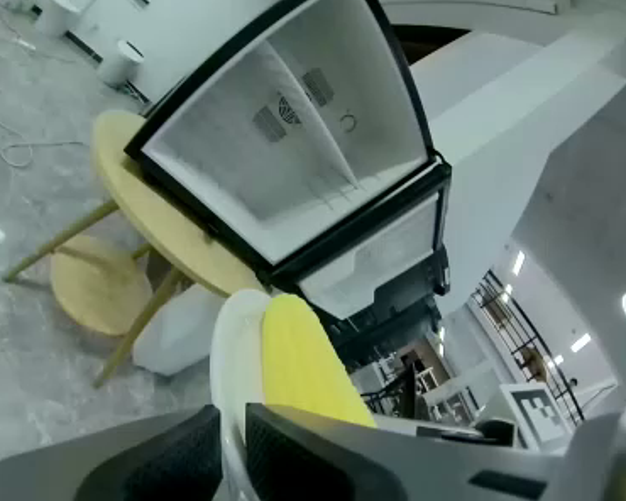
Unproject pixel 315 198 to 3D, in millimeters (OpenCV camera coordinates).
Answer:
(8, -127, 647)

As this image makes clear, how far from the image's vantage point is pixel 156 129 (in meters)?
0.33

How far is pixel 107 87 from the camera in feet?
6.74

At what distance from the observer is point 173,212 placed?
41.0 centimetres

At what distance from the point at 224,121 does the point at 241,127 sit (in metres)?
0.04

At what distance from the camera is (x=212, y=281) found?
0.39 m

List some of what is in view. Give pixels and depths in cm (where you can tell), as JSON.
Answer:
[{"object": "low stool", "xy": [100, 290], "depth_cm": 57.7}, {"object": "corn", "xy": [313, 357]}]

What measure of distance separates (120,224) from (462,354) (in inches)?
251.98

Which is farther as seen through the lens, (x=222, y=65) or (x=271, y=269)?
(x=271, y=269)

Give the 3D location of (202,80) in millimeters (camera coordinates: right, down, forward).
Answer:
(-141, -253, 316)

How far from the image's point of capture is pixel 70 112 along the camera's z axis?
4.023 feet

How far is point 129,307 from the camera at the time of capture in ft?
2.13

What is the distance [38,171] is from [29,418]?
1.15m

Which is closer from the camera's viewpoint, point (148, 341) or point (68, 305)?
point (68, 305)

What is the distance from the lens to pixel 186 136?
523 mm

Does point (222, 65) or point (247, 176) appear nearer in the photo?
point (222, 65)

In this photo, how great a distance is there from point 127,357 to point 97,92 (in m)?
2.67

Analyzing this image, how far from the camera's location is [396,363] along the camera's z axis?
5755 millimetres
